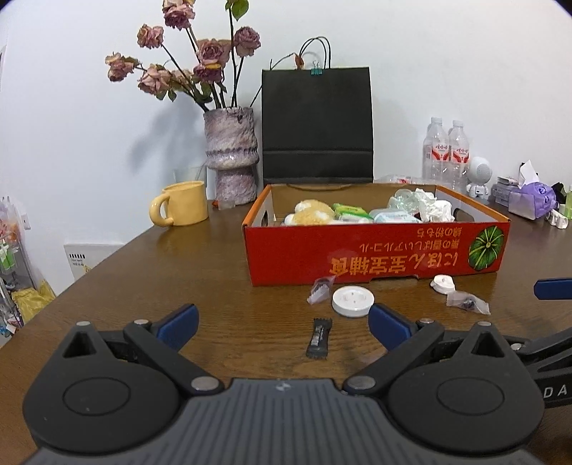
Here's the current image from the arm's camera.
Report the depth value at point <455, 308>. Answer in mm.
About 226 mm.
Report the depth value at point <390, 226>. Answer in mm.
About 256 mm.
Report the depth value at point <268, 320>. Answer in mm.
About 241 mm.
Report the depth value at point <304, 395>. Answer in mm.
About 55 mm.
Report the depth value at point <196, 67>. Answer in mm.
About 448 mm.
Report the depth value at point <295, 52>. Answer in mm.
About 592 mm.
